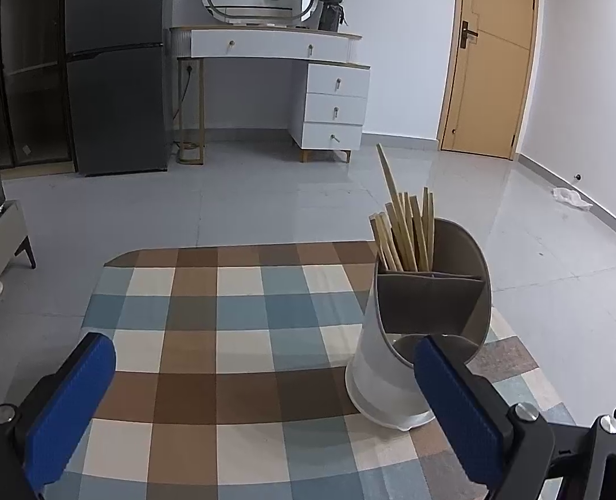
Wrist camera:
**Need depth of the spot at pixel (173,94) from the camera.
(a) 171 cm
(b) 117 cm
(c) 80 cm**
a

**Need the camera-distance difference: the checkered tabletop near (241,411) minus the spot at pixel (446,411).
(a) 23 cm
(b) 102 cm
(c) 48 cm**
a

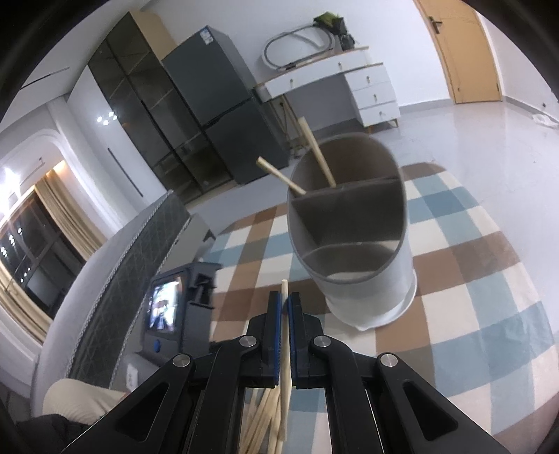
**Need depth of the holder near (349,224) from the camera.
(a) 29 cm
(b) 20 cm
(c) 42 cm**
b

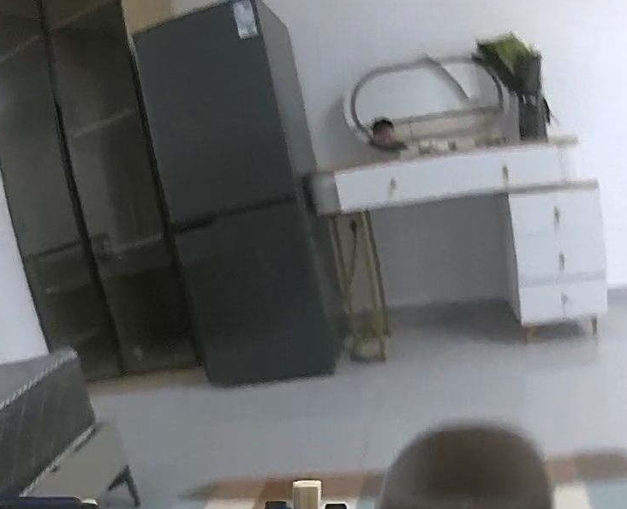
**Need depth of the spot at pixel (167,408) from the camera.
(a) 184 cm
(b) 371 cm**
a

